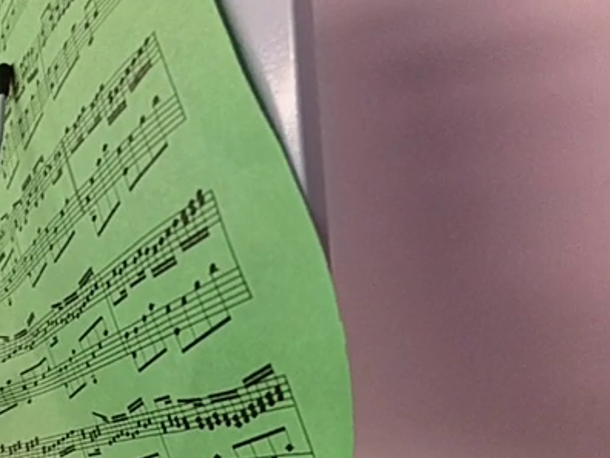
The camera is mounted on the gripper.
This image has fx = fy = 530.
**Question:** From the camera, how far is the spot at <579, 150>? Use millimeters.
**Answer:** 431

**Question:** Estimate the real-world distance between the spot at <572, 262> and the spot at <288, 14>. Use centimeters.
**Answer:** 45.7

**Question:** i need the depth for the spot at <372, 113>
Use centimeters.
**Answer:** 54.6

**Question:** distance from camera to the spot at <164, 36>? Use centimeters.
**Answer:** 10.9

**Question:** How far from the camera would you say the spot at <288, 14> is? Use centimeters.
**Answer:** 8.9

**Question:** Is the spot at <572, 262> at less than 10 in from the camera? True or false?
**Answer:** False

